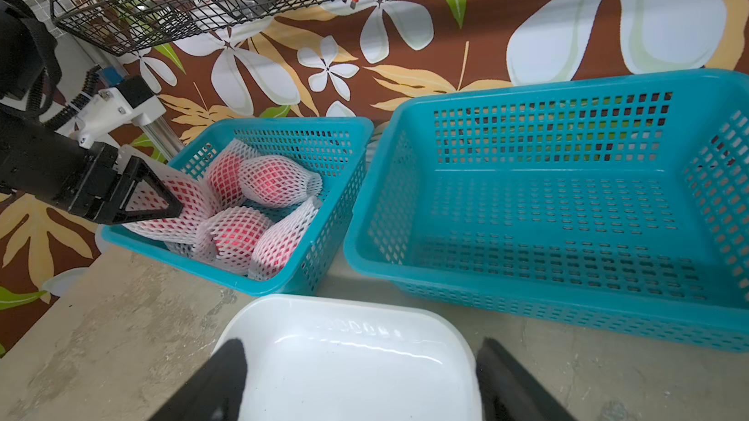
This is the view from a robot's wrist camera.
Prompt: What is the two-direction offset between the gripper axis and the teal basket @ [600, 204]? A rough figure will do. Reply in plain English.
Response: The gripper should go 11 inches to the right and 4 inches down.

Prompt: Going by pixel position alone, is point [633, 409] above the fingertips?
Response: No.

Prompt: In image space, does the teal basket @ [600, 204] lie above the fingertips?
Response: Yes.

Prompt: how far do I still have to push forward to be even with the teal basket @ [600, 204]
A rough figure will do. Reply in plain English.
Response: Estimated 10 inches.

